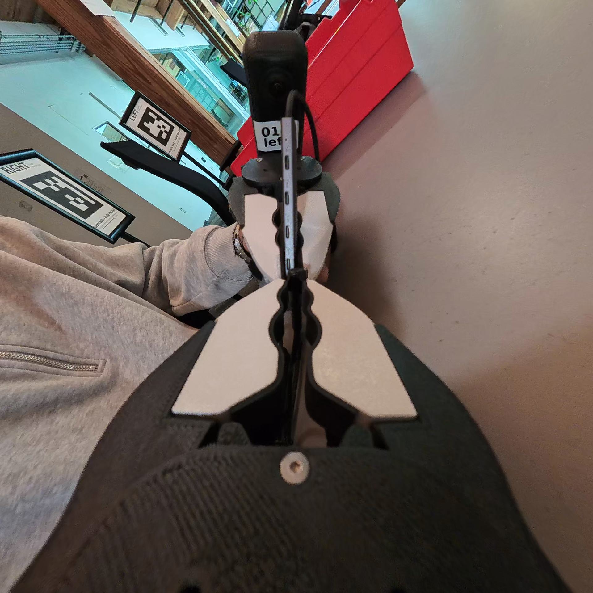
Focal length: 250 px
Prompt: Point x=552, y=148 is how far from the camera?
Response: 16.2 cm

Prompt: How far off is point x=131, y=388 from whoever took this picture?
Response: 27.9 cm

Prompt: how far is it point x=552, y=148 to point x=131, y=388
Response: 42.1 cm

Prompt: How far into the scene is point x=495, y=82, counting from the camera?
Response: 22.3 cm

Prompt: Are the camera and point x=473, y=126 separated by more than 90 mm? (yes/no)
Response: Yes

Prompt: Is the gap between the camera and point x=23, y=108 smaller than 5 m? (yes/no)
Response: Yes

